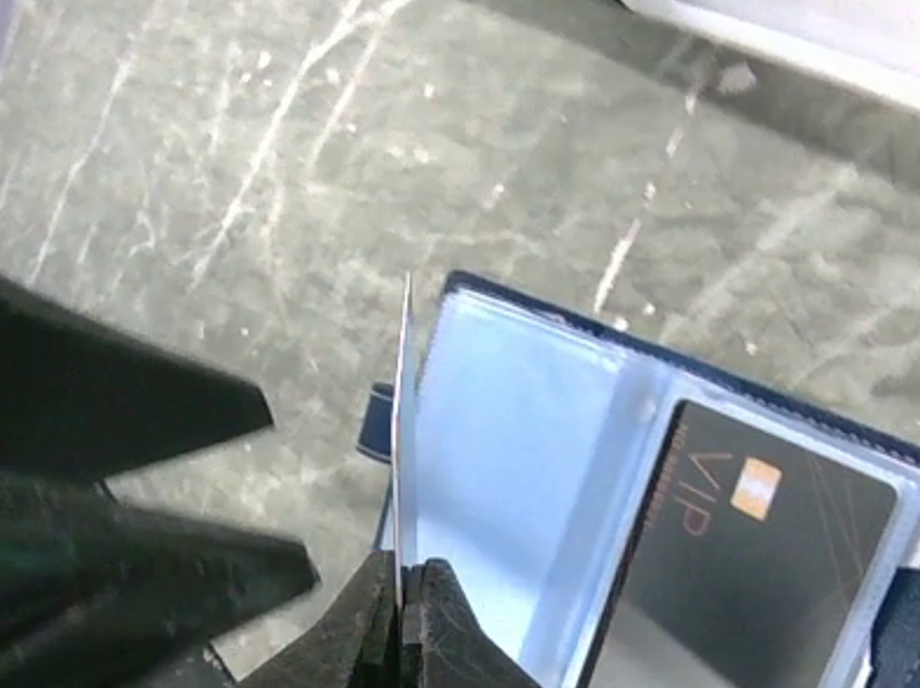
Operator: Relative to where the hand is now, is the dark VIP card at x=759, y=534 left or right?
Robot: right
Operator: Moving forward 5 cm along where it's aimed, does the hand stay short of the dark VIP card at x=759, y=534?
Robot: no
